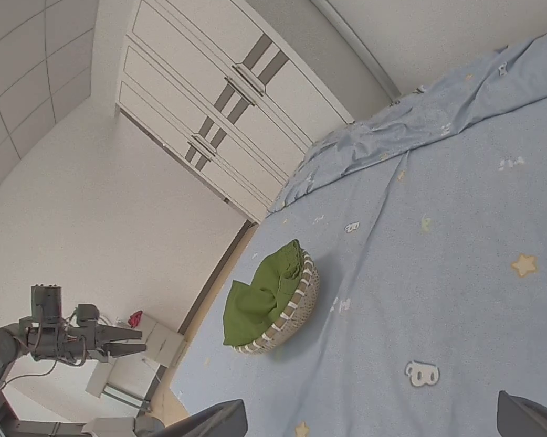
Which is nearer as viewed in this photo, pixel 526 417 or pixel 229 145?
pixel 526 417

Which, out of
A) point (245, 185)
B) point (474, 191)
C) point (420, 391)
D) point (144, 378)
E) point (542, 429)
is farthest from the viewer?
point (144, 378)

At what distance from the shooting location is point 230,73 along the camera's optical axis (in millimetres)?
1605

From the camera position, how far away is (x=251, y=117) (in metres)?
1.783

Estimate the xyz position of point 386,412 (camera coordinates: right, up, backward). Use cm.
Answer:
(13.0, -24.5, -26.9)

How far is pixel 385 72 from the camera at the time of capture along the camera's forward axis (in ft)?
5.205

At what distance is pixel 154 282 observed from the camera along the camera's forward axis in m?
3.187

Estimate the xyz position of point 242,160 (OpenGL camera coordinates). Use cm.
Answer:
(-24.5, 44.2, -216.9)

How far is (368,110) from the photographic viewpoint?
4.868 ft

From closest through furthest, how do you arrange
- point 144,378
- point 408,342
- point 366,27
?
point 408,342 → point 366,27 → point 144,378

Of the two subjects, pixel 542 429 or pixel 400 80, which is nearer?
pixel 542 429

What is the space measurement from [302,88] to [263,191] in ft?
3.390

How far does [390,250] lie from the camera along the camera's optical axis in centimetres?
49.2

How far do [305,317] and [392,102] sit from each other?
1.656 meters

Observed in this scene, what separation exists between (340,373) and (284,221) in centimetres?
85.8

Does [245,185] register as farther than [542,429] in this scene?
Yes

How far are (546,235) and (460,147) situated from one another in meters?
0.366

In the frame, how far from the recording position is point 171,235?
340.9 centimetres

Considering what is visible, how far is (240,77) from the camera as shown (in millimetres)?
1599

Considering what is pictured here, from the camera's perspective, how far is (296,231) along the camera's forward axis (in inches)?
38.85

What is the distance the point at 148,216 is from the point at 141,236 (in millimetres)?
236

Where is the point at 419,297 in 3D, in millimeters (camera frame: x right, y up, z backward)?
(216, -116, -357)

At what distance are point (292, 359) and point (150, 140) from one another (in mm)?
3624
